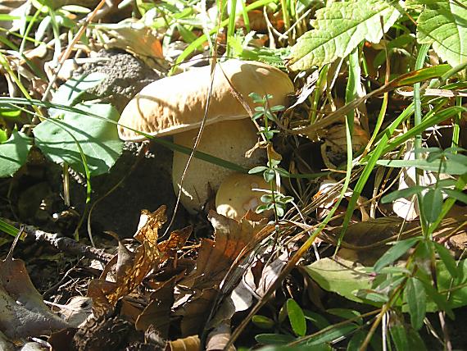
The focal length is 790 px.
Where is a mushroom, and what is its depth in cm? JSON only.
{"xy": [220, 119], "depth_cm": 46.6}
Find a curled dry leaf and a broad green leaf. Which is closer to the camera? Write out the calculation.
Curled dry leaf: pixel (217, 266), depth ≈ 41.8 cm
Broad green leaf: pixel (85, 135), depth ≈ 50.1 cm
Comparison: 41.8 < 50.1
Closer: curled dry leaf
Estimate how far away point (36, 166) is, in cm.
56.0
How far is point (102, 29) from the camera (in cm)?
63.1
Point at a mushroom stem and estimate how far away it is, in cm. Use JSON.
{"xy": [218, 147], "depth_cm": 50.0}
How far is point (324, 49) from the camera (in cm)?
42.8
